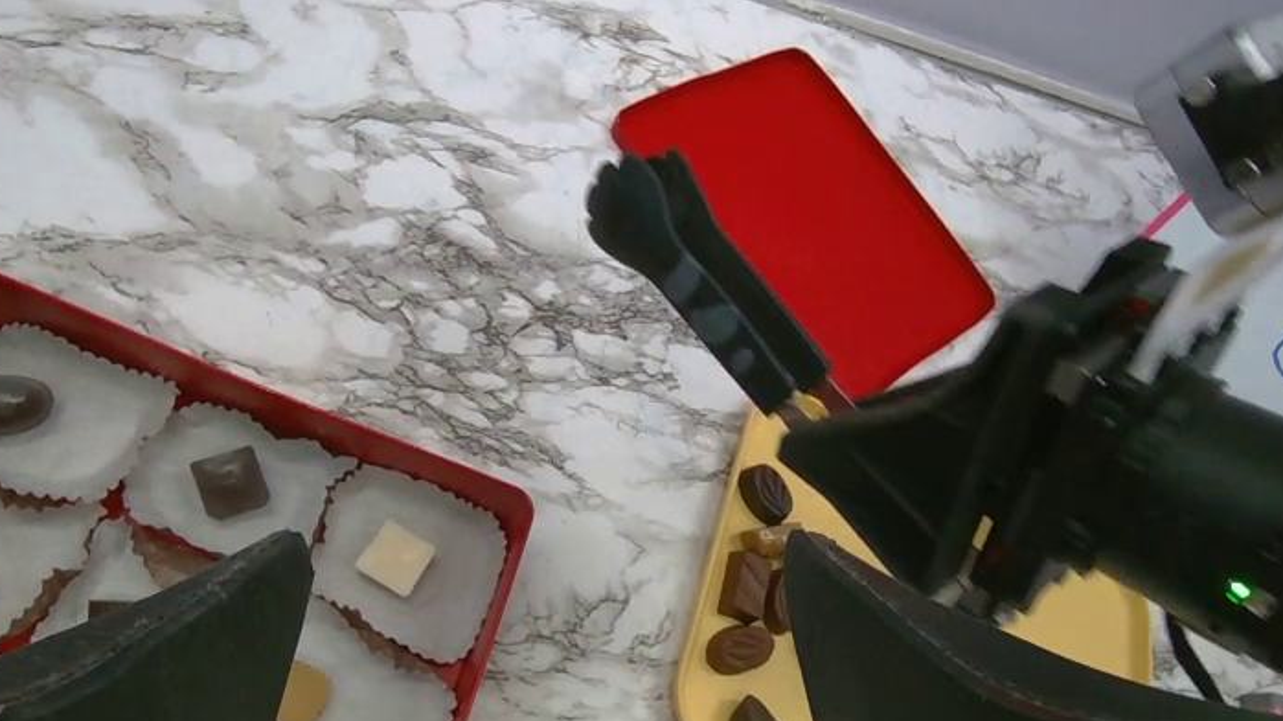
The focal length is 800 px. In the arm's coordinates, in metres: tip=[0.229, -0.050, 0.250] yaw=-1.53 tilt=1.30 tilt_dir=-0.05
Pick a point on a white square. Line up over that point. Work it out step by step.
White square: at (394, 561)
Going straight down, the gripper lands at: (396, 688)
Gap right in the picture: about -0.006 m
Gap up in the picture: about 0.054 m
Picture right, in the arm's axes = (cos(yaw), sin(yaw)) = (cos(-1.53), sin(-1.53)) = (0.041, -0.999)
Picture up, in the arm's axes = (-sin(yaw), cos(yaw)) = (0.999, 0.041)
Move = gap right * picture right + gap up * picture up = -0.006 * (0.041, -0.999) + 0.054 * (0.999, 0.041) = (0.054, 0.008) m
Target = tip + move = (0.229, -0.050) + (0.054, 0.008) = (0.283, -0.042) m
Distance to move = sqrt(0.054^2 + 0.008^2) = 0.055 m
Lined up before moving (within 0.02 m)? 0.055 >= 0.02, so no
